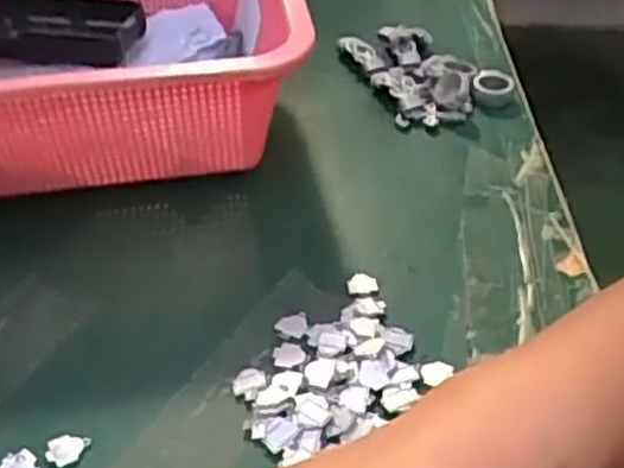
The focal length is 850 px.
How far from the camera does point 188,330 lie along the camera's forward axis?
381 millimetres

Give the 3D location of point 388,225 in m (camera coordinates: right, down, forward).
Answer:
(0.040, -0.004, 0.445)

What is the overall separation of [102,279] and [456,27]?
33.5 centimetres

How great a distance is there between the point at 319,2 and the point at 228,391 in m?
0.42

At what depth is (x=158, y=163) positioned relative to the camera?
0.46 m

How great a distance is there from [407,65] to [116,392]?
312 mm

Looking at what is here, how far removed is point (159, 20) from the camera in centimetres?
56.6

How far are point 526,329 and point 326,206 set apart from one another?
133mm

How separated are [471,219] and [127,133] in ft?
0.59

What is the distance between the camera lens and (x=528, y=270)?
1.371 ft

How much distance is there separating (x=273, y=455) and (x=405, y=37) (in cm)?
33.7

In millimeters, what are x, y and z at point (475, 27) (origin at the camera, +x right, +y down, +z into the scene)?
(117, -145, 618)

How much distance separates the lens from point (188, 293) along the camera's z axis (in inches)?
15.84

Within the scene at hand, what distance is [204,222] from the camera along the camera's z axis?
17.62 inches

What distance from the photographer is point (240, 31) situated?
552 mm

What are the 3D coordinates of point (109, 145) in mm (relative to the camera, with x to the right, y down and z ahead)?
(-101, -43, 438)

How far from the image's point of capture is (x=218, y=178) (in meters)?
0.47

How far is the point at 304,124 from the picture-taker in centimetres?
51.9
